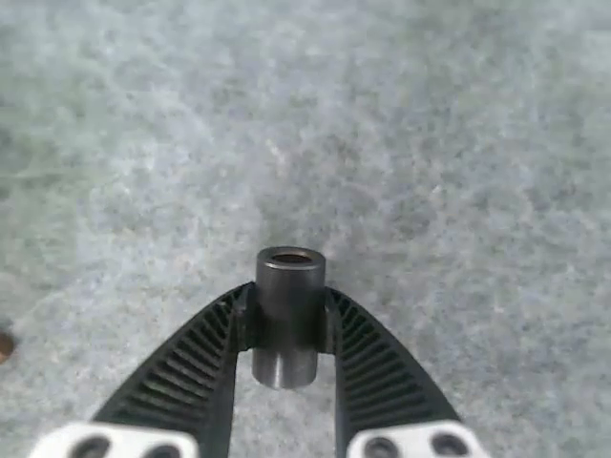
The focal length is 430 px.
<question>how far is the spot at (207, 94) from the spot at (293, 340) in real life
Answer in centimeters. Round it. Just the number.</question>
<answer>8</answer>
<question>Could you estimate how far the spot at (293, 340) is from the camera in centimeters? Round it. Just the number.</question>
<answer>11</answer>
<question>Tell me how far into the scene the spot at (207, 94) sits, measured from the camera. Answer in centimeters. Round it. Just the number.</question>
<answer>13</answer>
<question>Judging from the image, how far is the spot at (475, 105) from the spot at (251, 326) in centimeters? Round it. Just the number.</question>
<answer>9</answer>
